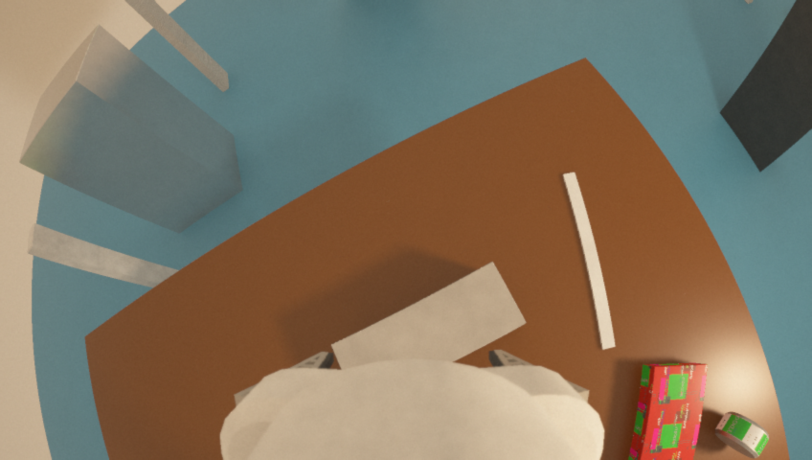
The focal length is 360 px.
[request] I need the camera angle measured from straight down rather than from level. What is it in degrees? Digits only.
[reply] 22
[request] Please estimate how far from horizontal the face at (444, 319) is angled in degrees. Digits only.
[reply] 0
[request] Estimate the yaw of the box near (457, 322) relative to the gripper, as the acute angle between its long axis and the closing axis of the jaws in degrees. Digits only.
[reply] 25
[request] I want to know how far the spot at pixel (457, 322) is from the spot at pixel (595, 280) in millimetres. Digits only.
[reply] 205
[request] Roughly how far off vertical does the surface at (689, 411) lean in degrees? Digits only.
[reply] 90
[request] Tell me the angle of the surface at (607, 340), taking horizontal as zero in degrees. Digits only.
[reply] 2
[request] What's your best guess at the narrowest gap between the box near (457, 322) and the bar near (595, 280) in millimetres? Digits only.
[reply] 105
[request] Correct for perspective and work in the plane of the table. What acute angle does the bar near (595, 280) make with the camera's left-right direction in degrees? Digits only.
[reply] 83
